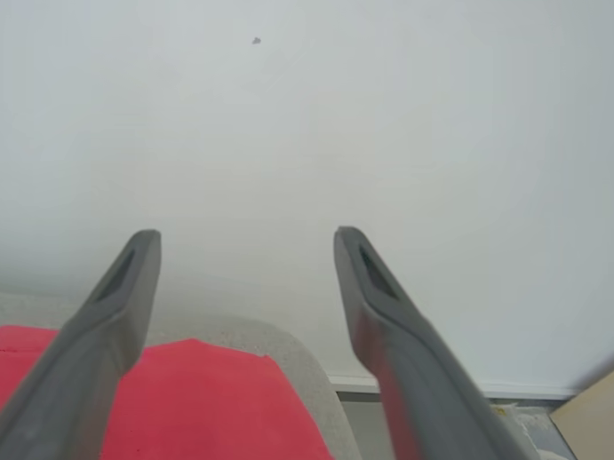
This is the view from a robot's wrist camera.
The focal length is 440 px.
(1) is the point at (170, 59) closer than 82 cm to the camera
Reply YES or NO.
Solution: YES.
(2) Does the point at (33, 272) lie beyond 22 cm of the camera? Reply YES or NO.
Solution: YES.
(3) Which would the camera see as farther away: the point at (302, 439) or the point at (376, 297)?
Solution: The point at (302, 439).
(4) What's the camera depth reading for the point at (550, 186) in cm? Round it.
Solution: 51 cm.
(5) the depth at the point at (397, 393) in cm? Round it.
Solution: 7 cm.
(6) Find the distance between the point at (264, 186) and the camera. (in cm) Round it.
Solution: 42 cm.
